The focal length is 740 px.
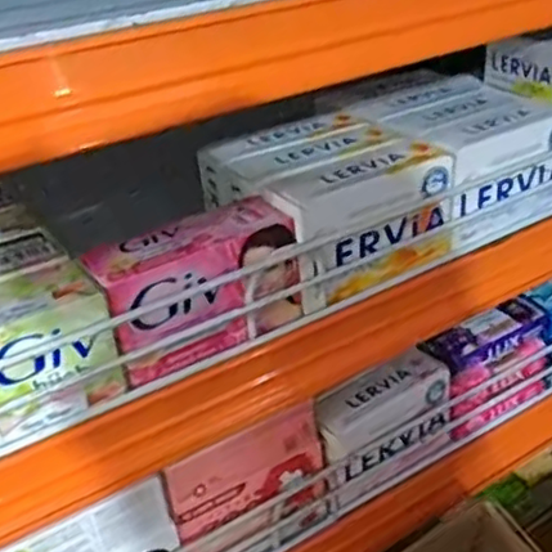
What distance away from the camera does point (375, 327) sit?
40.0 centimetres

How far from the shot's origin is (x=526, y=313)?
1.614ft

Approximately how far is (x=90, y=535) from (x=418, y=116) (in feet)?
0.92

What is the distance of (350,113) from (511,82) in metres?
0.10

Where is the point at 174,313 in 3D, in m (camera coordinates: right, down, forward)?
(-0.044, 0.016, 0.325)

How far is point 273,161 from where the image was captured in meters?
0.38

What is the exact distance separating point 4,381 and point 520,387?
343mm

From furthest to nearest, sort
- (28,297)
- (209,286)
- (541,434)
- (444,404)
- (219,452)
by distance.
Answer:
(541,434), (444,404), (219,452), (209,286), (28,297)

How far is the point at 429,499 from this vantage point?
0.49 m

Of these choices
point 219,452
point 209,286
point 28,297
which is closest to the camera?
point 28,297

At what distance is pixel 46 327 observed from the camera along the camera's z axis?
0.962 feet

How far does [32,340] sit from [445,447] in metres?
0.30

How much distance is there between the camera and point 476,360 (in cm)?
46.8

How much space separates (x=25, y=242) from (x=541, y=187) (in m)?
0.28

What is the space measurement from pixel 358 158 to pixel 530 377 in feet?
0.73

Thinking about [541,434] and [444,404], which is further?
[541,434]

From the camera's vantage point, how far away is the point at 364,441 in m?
0.44

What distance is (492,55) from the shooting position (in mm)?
452

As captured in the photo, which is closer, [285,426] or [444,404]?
[285,426]

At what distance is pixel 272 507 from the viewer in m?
0.42

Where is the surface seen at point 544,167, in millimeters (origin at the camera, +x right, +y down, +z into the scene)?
(154, -62, 416)

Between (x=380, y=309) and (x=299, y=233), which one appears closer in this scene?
(x=299, y=233)

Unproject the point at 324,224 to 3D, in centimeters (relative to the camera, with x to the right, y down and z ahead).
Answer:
(2.4, -2.4, 34.9)
